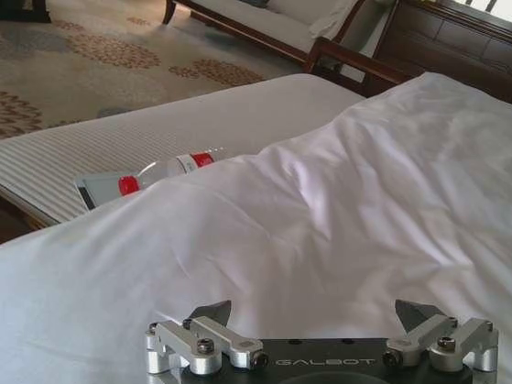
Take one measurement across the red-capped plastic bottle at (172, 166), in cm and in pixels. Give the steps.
Real size ≈ 18.8 cm
Opposite edges: (118, 186), (223, 149)
Apparent size = √((223 − 118)² + (186 − 149)²) = 111 px
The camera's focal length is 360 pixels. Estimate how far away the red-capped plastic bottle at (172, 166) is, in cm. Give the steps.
Distance = focal length × real size / apparent size = 360 × 18.8 / 111 = 61.0 cm
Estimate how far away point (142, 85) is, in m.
2.037
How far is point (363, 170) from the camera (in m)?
0.482
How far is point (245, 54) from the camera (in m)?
3.232
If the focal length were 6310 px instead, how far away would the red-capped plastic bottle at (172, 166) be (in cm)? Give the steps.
Distance = focal length × real size / apparent size = 6310 × 18.8 / 111 = 1068.7 cm
